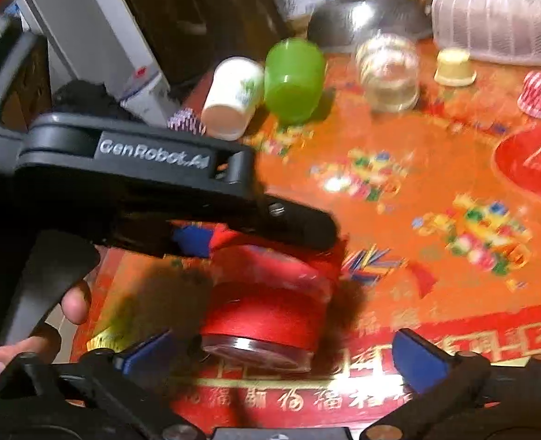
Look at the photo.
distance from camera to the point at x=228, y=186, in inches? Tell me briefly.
The camera sees the point at x=228, y=186 at a depth of 3.8 in.

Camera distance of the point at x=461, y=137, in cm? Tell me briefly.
The depth of the point at x=461, y=137 is 25.3 cm.

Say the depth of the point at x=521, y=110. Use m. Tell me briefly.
The camera sees the point at x=521, y=110 at a depth of 0.253 m.

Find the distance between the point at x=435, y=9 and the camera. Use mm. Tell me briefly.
The estimated depth of the point at x=435, y=9 from the camera is 376 mm.

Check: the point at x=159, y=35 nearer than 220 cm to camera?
Yes

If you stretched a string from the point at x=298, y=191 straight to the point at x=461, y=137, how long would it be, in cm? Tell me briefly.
Measured point to point, the point at x=298, y=191 and the point at x=461, y=137 are 14.7 cm apart.

